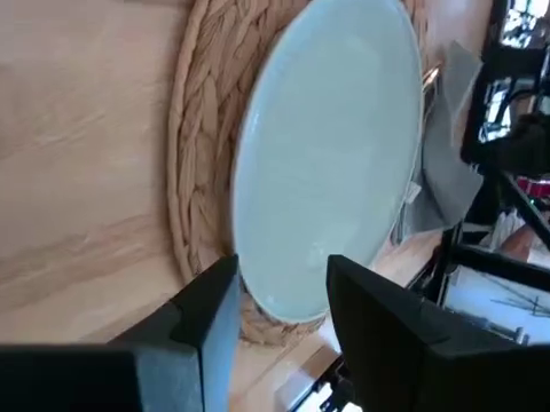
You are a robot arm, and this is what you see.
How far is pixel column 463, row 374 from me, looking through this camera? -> Roughly 5.1 cm.
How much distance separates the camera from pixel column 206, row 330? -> Its depth is about 6.2 cm.
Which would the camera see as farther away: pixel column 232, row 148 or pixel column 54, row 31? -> Pixel column 232, row 148 sits farther back.
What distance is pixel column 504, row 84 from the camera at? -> I'd estimate 66.2 cm.
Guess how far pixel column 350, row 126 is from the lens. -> Approximately 32.4 cm.
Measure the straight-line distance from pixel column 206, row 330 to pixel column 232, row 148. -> 17.5 cm or so.
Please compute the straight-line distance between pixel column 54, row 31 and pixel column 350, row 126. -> Somewhere around 23.6 cm.
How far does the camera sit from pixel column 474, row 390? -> 4.9 cm or so.
